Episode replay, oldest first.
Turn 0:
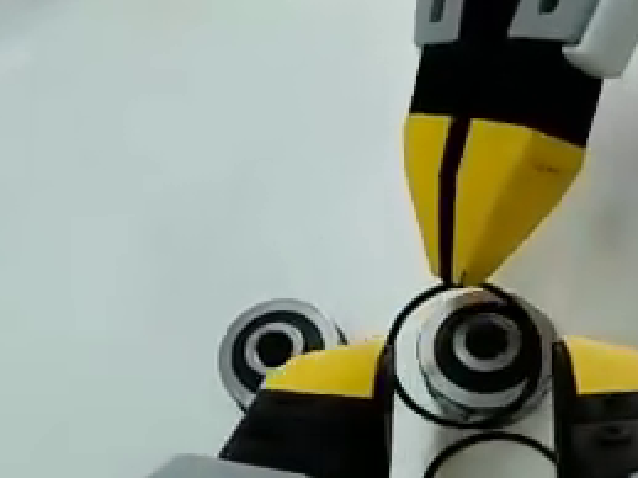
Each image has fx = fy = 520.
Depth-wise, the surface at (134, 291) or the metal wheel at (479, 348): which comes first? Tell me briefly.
The metal wheel at (479, 348), it seems.
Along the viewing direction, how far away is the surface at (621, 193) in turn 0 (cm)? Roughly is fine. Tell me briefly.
Roughly 19cm.
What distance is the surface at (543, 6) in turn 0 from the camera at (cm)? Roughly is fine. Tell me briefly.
11cm, roughly.
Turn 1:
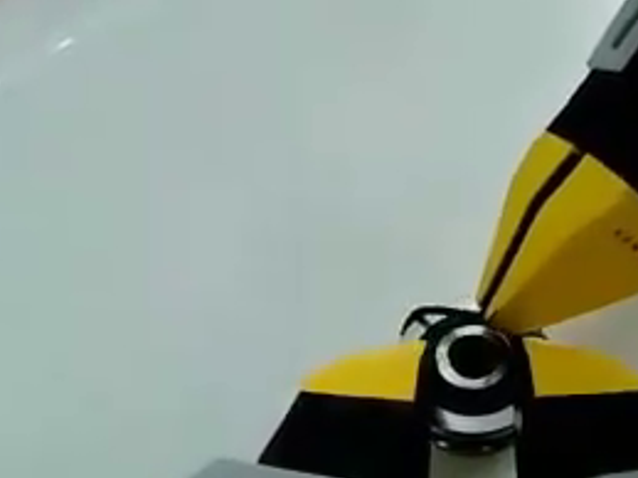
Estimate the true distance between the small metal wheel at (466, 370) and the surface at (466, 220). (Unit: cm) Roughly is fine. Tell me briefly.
Estimated: 7cm.
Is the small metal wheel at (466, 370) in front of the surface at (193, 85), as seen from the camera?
Yes
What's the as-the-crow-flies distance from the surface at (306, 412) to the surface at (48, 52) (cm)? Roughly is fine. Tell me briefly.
Roughly 44cm in a straight line.
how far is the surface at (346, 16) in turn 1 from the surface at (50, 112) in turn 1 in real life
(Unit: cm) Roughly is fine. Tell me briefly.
It comes to 22cm.
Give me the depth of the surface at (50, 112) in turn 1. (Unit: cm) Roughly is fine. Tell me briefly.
Roughly 33cm from the viewpoint.
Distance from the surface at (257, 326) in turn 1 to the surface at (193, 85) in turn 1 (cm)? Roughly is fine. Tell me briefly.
About 18cm.
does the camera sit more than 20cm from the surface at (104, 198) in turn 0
Yes
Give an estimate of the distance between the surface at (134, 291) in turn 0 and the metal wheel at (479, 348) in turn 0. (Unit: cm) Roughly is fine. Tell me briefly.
It comes to 15cm.
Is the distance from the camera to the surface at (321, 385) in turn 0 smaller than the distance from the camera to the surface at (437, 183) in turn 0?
Yes
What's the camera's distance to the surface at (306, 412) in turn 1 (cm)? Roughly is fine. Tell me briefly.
Looks like 9cm.
